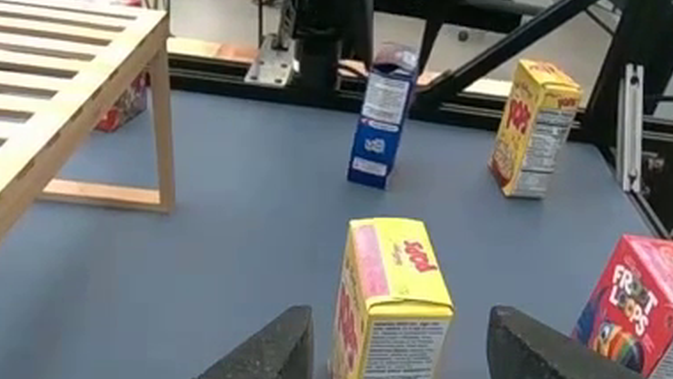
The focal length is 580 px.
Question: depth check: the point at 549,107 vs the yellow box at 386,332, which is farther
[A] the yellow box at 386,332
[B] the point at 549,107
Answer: B

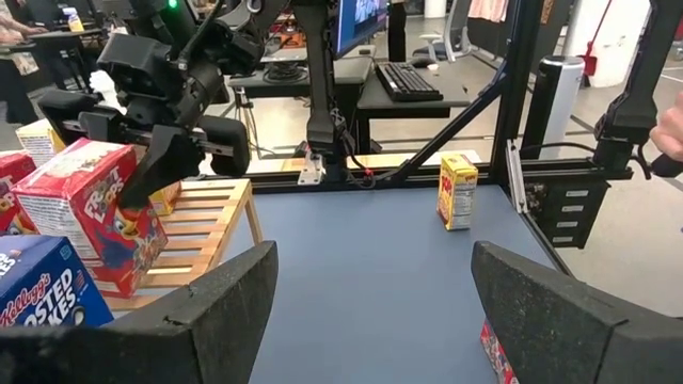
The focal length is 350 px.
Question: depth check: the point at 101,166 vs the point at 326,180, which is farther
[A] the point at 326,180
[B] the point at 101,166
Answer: A

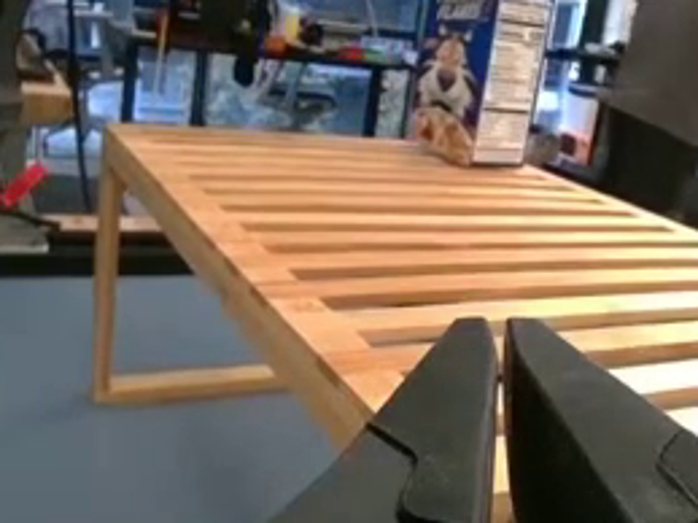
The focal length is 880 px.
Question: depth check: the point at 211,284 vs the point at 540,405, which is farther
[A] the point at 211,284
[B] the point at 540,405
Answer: A

